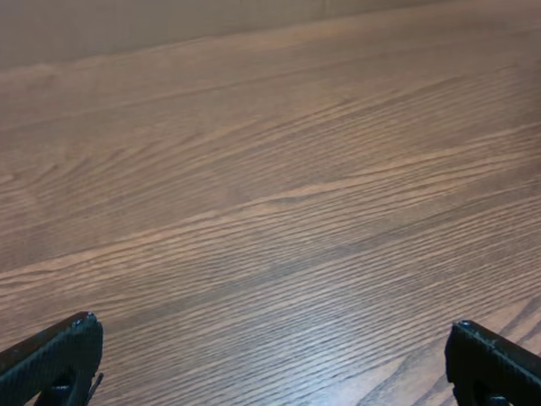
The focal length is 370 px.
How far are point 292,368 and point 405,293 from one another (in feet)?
0.313

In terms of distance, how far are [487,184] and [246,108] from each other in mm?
265

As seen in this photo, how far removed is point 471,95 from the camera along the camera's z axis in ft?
1.464

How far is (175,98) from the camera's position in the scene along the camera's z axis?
449 mm

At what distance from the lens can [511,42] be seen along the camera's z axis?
55.8cm

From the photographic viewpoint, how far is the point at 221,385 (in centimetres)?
21.4

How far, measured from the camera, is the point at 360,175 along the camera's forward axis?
34.4 centimetres

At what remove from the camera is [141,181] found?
343mm

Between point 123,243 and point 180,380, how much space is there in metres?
0.122

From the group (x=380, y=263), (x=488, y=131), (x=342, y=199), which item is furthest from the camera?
(x=488, y=131)

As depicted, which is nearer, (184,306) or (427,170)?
(184,306)

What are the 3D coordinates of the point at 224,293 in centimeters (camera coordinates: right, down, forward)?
(-3.2, 6.4, 25.8)

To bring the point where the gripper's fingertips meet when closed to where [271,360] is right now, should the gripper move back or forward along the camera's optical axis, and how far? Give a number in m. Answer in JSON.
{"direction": "forward", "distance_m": 0.129}

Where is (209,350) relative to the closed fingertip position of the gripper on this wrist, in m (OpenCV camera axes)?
(-0.039, 0.058, 0.134)

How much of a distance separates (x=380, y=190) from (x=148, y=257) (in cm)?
20.6

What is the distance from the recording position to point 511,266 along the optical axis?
268 millimetres

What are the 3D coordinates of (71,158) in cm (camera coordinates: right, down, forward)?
(-19.8, -4.4, 36.8)

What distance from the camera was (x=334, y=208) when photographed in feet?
1.030

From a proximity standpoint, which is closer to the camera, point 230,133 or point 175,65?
point 230,133

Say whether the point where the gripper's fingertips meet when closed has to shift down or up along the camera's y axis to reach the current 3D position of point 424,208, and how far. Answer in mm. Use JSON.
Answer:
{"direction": "up", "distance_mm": 30}

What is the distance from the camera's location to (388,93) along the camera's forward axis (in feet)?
1.480

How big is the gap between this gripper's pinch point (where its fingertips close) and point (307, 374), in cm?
14.2

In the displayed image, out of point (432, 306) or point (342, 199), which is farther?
point (342, 199)

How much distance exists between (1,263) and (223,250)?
6.62 inches

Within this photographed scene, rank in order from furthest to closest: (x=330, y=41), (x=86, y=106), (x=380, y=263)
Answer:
(x=330, y=41) > (x=86, y=106) > (x=380, y=263)

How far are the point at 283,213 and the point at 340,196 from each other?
2.17 inches

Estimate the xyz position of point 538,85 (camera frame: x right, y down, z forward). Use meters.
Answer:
(0.346, -0.152, 0.462)
